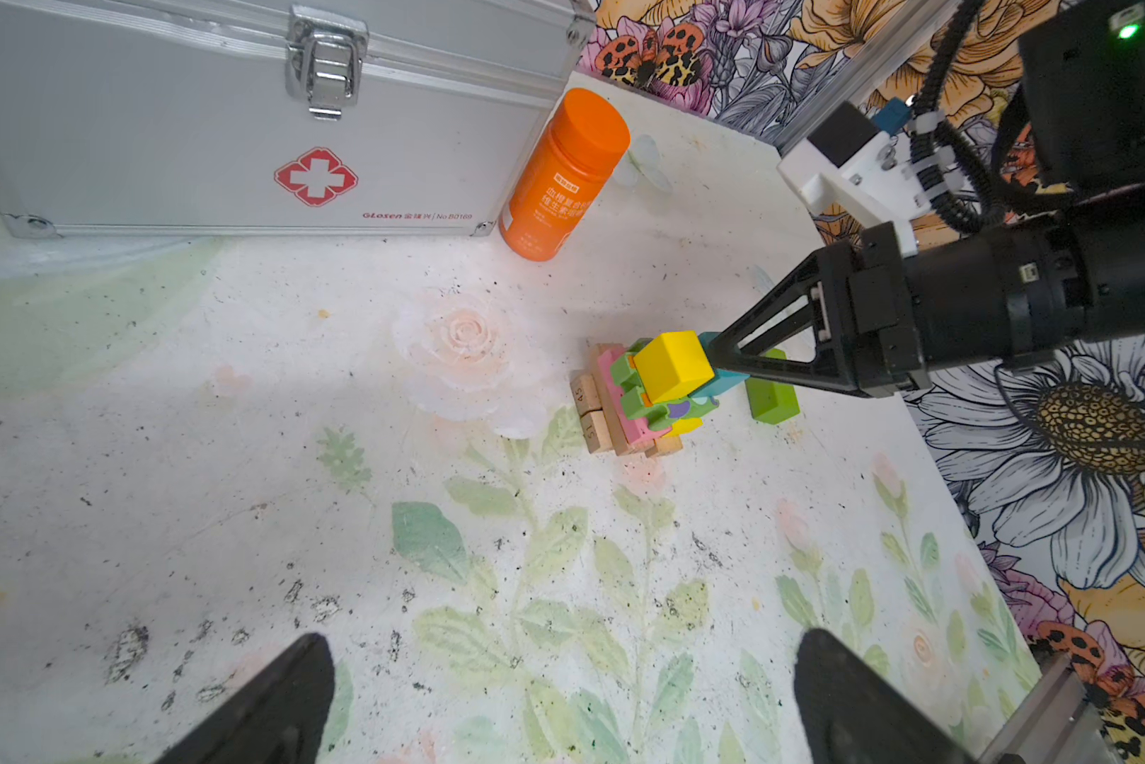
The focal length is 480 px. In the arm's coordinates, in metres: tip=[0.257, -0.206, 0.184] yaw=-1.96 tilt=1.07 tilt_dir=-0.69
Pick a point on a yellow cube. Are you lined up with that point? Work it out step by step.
Yellow cube: at (671, 360)
Going straight down, the gripper lands at: (389, 682)
Error right in the image ≈ 0.115 m
Error up in the image ≈ 0.150 m
Image right, in the arm's axes = (cos(yaw), sin(yaw)) = (cos(-1.96), sin(-1.96)) = (-0.379, -0.925)
Image up, in the arm's axes = (-sin(yaw), cos(yaw)) = (0.925, -0.379)
Move = error right * image right + error up * image up = 0.115 * (-0.379, -0.925) + 0.150 * (0.925, -0.379) = (0.095, -0.163) m
New position = tip + move = (0.257, -0.206) + (0.095, -0.163) = (0.352, -0.369) m
Distance to move = sqrt(0.095^2 + (-0.163)^2) = 0.189 m
Lined up (within 0.02 m)? 0.189 >= 0.02, so no
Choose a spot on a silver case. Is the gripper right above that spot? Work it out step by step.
Silver case: at (124, 117)
Going straight down, the gripper lands at: (389, 682)
Error right in the image ≈ -0.153 m
Error up in the image ≈ 0.188 m
Image right, in the arm's axes = (cos(yaw), sin(yaw)) = (cos(-1.96), sin(-1.96)) = (-0.379, -0.925)
Image up, in the arm's axes = (-sin(yaw), cos(yaw)) = (0.925, -0.379)
Move = error right * image right + error up * image up = -0.153 * (-0.379, -0.925) + 0.188 * (0.925, -0.379) = (0.232, 0.070) m
New position = tip + move = (0.257, -0.206) + (0.232, 0.070) = (0.489, -0.136) m
Distance to move = sqrt(0.232^2 + 0.070^2) = 0.242 m
Lined up (within 0.02 m)? 0.242 >= 0.02, so no
